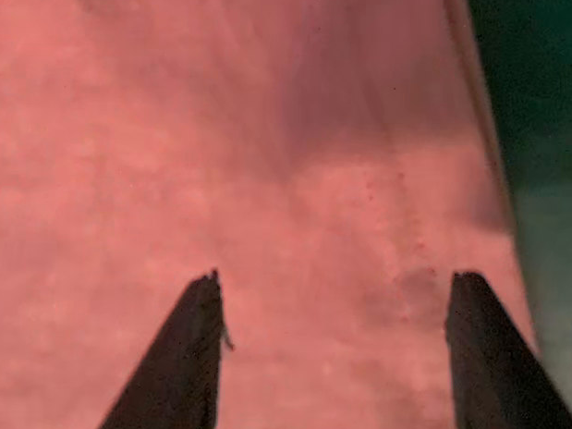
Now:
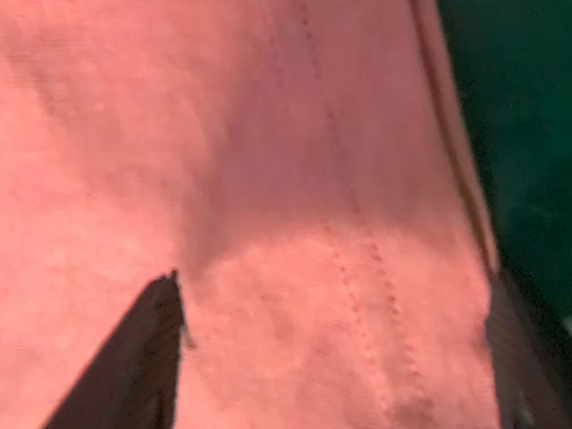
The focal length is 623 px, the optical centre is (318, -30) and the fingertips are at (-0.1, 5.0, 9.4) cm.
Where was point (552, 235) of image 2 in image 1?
[542, 119]
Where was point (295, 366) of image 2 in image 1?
[310, 244]
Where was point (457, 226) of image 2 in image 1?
[464, 113]
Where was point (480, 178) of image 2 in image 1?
[483, 67]
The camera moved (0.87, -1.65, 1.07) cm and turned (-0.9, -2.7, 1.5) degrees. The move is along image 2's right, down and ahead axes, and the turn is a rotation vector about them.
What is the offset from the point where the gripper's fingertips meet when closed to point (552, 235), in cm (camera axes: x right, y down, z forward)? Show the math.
Same point in image 1: (542, 119)
Lens distortion: small
Without the rotation = (542, 119) rotated by (0.9, 2.7, -1.5) degrees = (579, 105)
Parallax in y = 105 - 235 = -130 px
Pixels from centre = 105 - (-30) = 135 px
Depth = (focal length × move down - pixels from centre × move ahead) / parallax = (623 × (-1.65) - 135 × 1.07) / (-130) = (-1027.95 - 144.45) / (-130) = -1172.4 / (-130) = 9.0 cm
Right of the camera ≈ 3.4 cm
Down from the camera ≈ 3.6 cm
From the fingertips = (right, down, depth) - fingertips = (3.4, 3.6, 9.0) - (-0.1, 5.0, 9.4) = (3.5, -1.4, -0.4) cm
Would closing now pinch that exact spot? maybe
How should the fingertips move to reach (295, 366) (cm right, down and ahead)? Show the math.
Same point in image 1: (310, 244)
Lens distortion: small
Without the rotation = (310, 244) rotated by (0.9, 2.7, -1.5) degrees = (346, 232)
Parallax in y = 232 - 366 = -134 px
Pixels from centre = 232 - (-30) = 262 px
Depth = (focal length × move down - pixels from centre × move ahead) / parallax = (623 × (-1.65) - 262 × 1.07) / (-134) = (-1027.95 - 280.34) / (-134) = -1308.29 / (-134) = 9.8 cm
Right of the camera ≈ -0.4 cm
Down from the camera ≈ 5.8 cm
From the fingertips = (right, down, depth) - fingertips = (-0.4, 5.8, 9.8) - (-0.1, 5.0, 9.4) = (-0.3, 0.8, 0.4) cm
Would closing now pinch that exact spot? yes
